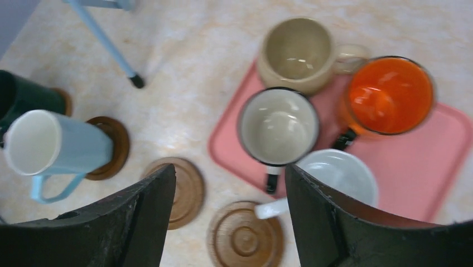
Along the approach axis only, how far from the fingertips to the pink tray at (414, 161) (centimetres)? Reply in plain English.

Measured along the approach axis, the fingertips are short of the pink tray at (414, 161) by 9.7 cm.

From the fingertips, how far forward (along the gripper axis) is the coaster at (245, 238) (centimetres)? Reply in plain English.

Along the tool axis, the coaster at (245, 238) sits beyond the tool tip by 2.6 cm.

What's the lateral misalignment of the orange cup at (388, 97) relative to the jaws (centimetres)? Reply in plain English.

The lateral offset of the orange cup at (388, 97) from the gripper fingertips is 20.9 cm to the right.

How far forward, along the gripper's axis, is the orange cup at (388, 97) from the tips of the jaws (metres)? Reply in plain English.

To be level with the orange cup at (388, 97), the gripper must still advance 0.165 m.

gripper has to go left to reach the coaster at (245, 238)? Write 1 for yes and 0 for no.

0

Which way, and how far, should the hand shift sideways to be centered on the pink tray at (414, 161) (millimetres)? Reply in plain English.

The left/right displacement of the pink tray at (414, 161) relative to the tool tip is 240 mm to the right.

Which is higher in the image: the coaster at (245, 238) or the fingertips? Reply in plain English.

In the image, the fingertips appear higher than the coaster at (245, 238).

